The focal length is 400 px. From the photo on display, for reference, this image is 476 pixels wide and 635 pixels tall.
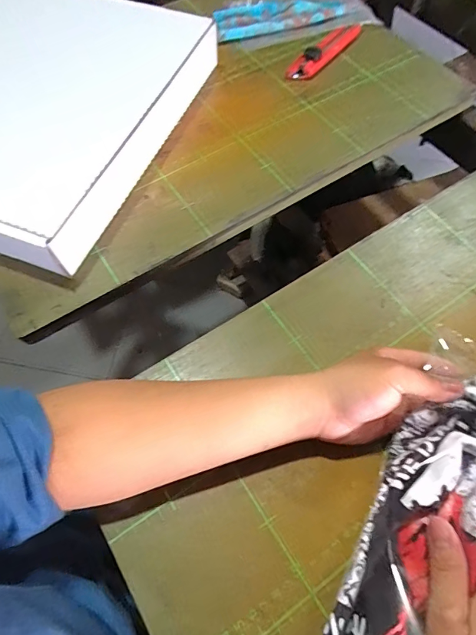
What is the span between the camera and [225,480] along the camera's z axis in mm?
295

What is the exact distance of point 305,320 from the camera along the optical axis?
360 millimetres

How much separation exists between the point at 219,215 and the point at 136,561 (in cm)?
31.5

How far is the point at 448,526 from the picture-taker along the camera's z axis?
23.8 cm

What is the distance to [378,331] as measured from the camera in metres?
0.354

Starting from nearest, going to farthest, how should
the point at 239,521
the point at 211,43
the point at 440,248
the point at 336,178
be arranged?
the point at 239,521 → the point at 440,248 → the point at 336,178 → the point at 211,43

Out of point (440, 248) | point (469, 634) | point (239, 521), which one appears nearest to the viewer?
point (469, 634)

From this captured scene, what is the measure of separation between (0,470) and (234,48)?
0.591 metres

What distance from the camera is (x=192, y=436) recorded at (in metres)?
0.261

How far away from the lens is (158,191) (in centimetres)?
43.0

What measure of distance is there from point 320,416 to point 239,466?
0.077 meters

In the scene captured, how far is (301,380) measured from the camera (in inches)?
10.97

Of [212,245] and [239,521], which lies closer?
[239,521]

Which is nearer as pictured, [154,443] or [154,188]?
[154,443]

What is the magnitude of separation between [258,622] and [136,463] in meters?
0.131

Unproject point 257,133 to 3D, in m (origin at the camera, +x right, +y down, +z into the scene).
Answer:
(0.023, -0.222, 0.478)

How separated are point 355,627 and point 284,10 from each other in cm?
75.1

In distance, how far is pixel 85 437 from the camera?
0.806 feet

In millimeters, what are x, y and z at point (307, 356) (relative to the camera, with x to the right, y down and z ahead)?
(60, 33, 342)

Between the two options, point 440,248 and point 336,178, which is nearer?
point 440,248

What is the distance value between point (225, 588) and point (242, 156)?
1.356 feet

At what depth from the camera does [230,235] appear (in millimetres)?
420

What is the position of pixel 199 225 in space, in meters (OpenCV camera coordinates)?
(-0.040, -0.096, 0.410)
